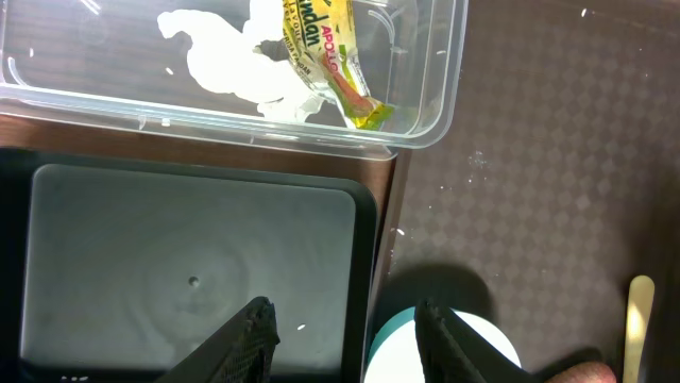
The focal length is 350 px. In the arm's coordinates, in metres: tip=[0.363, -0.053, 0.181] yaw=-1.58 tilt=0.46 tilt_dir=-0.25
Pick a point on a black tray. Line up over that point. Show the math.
Black tray: at (19, 161)
Where the gripper would land: (314, 230)
Offset right in the image ≈ -0.205 m
Offset up in the image ≈ 0.051 m
Image right, in the arm's axes = (cos(yaw), sin(yaw)) = (cos(-1.58), sin(-1.58)) = (-0.009, -1.000)
Image up, in the arm's axes = (-sin(yaw), cos(yaw)) = (1.000, -0.009)
Move = offset right × image right + offset up × image up = -0.205 × (-0.009, -1.000) + 0.051 × (1.000, -0.009) = (0.053, 0.205) m
Target = tip + move = (0.363, -0.053) + (0.053, 0.205) = (0.416, 0.152) m
Length of the move = √(0.053² + 0.205²) = 0.212 m
Lined up already (within 0.02 m)? 0.212 ≥ 0.02, so no
